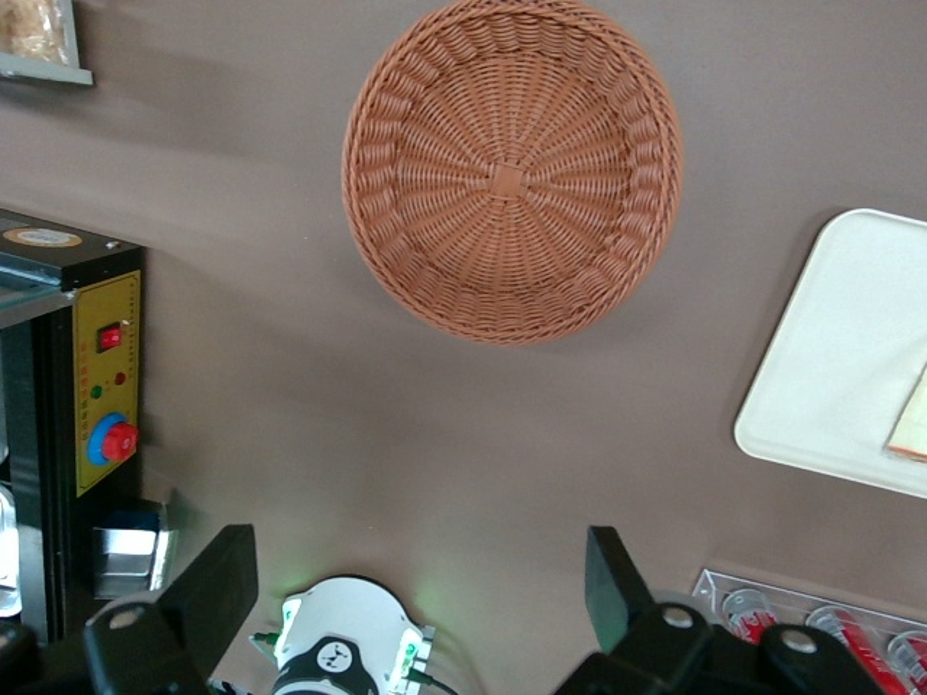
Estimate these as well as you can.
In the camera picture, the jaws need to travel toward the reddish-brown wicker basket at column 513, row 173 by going up.
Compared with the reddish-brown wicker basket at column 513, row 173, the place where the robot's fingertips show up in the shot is lower.
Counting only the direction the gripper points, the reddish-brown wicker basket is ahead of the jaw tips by 392 mm.
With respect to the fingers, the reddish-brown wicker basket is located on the right.
